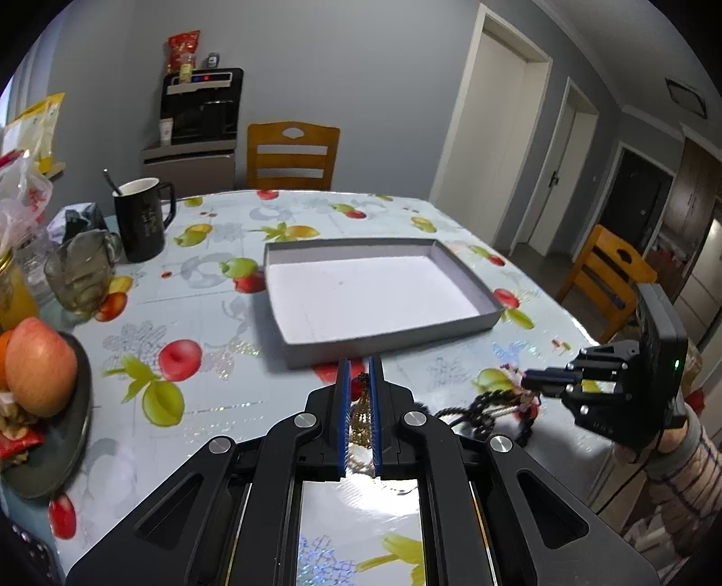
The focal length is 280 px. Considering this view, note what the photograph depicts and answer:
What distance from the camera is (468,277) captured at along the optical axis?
16.19 inches

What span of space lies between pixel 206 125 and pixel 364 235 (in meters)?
1.01

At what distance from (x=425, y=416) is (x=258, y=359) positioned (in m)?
0.22

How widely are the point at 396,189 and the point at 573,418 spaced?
1.65 metres

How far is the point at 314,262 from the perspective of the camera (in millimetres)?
407

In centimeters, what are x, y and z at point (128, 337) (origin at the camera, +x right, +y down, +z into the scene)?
(-26.4, 4.5, 23.0)

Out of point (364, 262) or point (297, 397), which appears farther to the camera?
point (364, 262)

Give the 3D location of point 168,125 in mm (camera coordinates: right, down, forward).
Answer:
(-877, -785, 854)

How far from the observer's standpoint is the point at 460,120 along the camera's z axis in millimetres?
1511

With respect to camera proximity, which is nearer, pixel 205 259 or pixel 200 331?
pixel 200 331

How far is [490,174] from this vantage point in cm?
203.1

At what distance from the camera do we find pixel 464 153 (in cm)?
173.8

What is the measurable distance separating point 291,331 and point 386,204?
504 mm

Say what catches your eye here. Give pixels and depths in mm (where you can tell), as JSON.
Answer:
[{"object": "glass mug", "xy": [81, 275]}, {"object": "empty grey tray", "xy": [384, 336], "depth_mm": 272}, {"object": "black mug", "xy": [140, 221], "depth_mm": 299}]

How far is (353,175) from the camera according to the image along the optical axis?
1505 mm

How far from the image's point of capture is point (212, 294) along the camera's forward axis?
1.037 feet

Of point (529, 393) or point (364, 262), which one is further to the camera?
point (364, 262)

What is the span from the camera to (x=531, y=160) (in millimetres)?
1901
